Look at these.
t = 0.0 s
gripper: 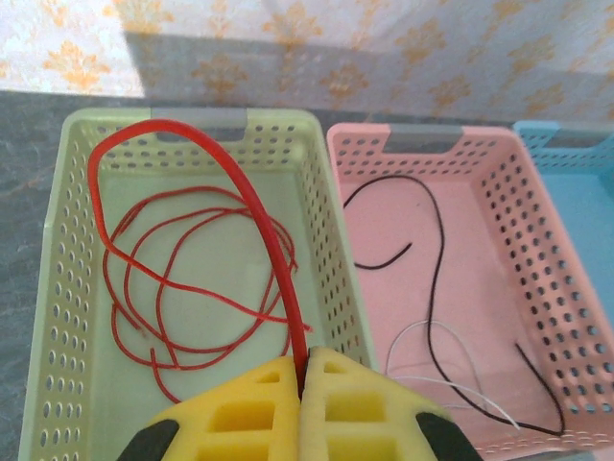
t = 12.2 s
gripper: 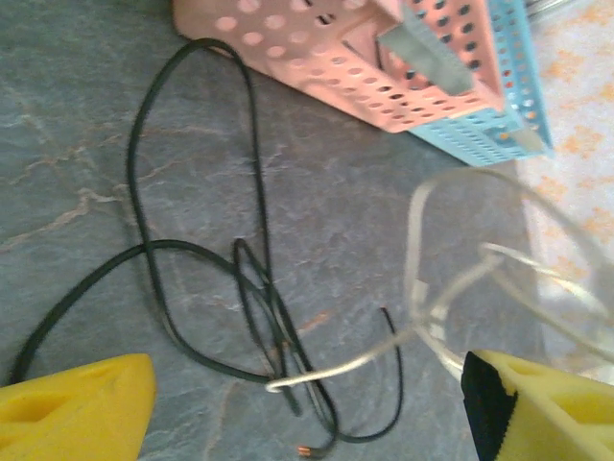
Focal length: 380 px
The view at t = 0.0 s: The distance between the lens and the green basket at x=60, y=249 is 26 centimeters.
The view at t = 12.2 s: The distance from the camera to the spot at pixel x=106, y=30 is 15 centimeters.
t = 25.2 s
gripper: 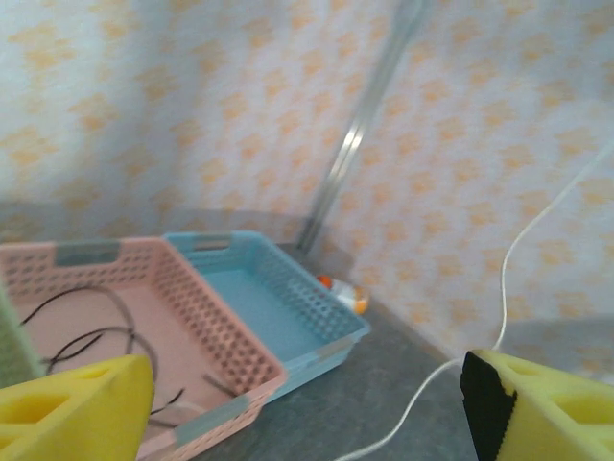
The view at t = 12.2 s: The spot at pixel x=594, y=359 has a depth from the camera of 59 centimeters.
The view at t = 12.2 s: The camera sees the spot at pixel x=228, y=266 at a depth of 17 centimeters.
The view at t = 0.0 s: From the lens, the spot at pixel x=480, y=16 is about 39 centimeters away.
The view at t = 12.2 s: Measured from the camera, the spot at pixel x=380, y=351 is 25 centimeters away.
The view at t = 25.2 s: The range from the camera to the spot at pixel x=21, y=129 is 46 centimeters.
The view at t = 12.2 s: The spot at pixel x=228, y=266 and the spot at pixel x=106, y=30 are 11 centimeters apart.
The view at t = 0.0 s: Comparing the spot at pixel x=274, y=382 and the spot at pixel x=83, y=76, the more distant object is the spot at pixel x=83, y=76.
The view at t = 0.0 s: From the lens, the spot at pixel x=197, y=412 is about 6 centimeters away.
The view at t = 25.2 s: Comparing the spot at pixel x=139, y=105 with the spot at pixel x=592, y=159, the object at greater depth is the spot at pixel x=592, y=159.
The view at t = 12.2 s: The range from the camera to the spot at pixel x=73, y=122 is 13 centimeters.
